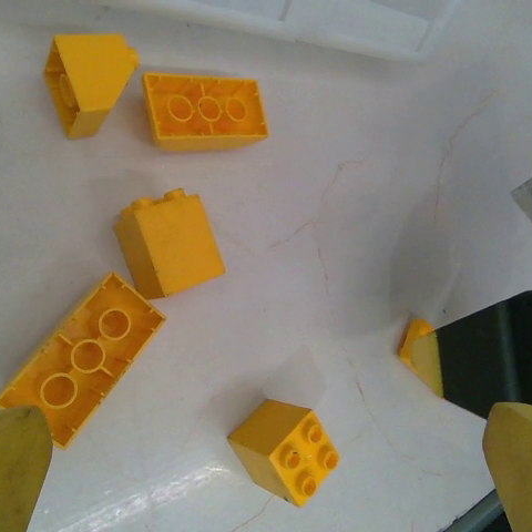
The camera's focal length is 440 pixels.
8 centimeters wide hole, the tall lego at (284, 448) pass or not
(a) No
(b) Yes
b
